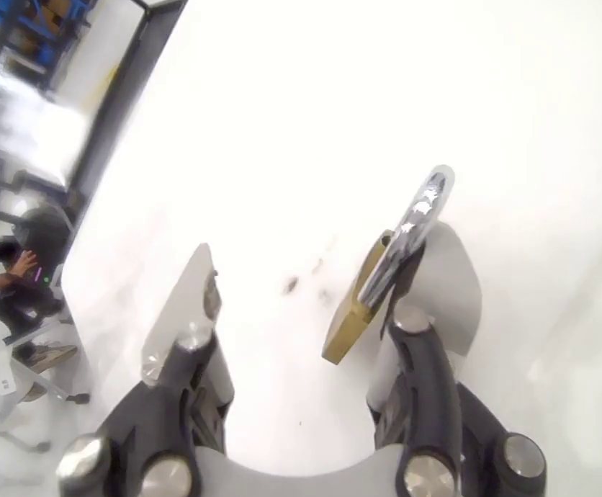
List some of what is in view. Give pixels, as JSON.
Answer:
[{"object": "brass padlock", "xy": [355, 306]}]

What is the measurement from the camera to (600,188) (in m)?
0.11

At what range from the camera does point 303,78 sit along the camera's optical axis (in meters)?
0.23

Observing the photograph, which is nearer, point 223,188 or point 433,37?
point 433,37

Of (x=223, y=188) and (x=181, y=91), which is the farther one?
(x=181, y=91)

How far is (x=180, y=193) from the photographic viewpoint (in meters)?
0.31

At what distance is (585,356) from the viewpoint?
10.7 centimetres

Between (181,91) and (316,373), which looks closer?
(316,373)

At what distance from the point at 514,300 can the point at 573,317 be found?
19 mm

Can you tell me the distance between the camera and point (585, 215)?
0.12m

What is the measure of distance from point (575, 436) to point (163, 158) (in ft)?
1.20

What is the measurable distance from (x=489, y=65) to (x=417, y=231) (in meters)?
0.12

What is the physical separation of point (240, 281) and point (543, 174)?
0.17 m

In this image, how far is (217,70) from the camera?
12.53 inches

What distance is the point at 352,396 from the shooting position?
0.511ft

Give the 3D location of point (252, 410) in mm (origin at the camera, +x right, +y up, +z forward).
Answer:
(-27, -91, 193)

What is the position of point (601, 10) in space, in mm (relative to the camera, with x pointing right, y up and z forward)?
(120, 95, 125)

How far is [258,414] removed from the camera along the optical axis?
189 millimetres
